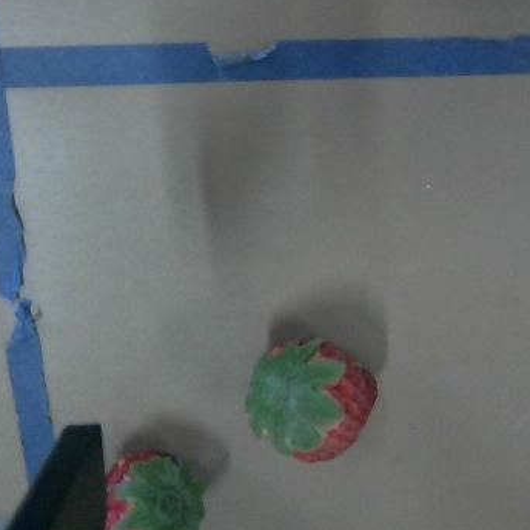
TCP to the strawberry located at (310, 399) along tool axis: 17 mm.
